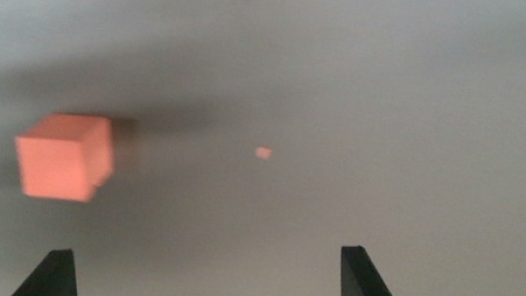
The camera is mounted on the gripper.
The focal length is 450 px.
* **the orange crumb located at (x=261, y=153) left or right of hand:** Right
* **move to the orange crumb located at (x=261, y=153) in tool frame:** 3.6 cm right, then 3.5 cm down, then 27.5 cm forward
